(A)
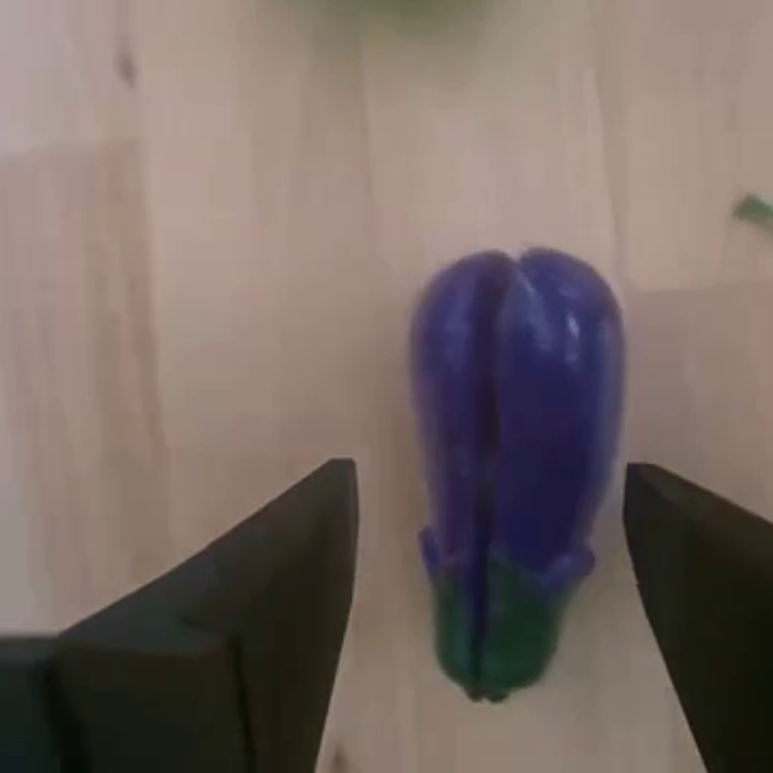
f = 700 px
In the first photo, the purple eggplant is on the right.
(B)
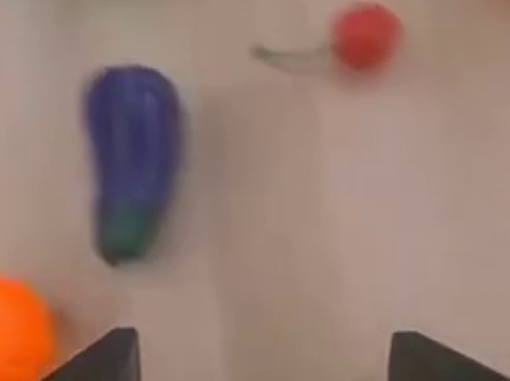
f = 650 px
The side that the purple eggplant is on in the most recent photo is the left.
